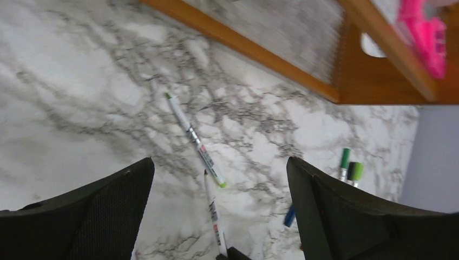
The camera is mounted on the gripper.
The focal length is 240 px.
To close up the packing gap between the gripper and the green cap at pixel (x=346, y=151), which direction should the green cap at pixel (x=346, y=151) be pushed, as seen from the camera, left or right? Format: JSON
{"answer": "left"}
Which of the image's two halves, right or left, should you print if you want the green cap at pixel (x=346, y=151) in the print? Format: JSON
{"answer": "right"}
